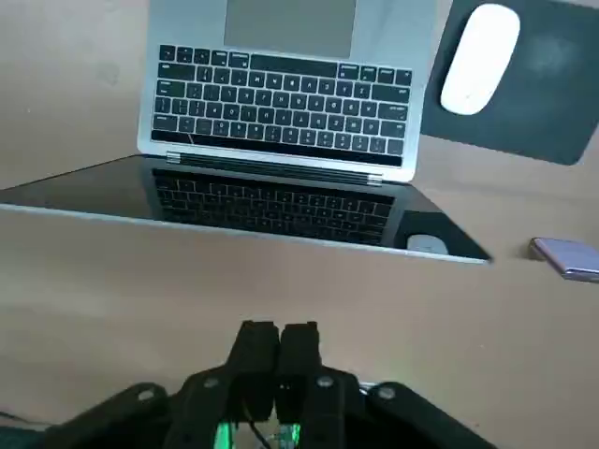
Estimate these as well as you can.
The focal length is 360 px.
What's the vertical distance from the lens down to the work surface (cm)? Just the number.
47.7
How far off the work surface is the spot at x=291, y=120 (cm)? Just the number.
7.7
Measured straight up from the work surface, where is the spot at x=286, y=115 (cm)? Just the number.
7.6
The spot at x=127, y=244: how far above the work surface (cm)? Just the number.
0.0
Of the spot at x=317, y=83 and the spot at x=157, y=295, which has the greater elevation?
spot at x=317, y=83
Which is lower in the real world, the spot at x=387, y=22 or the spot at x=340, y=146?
spot at x=387, y=22
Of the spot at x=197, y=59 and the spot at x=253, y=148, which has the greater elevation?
spot at x=253, y=148
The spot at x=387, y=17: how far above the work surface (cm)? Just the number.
3.7
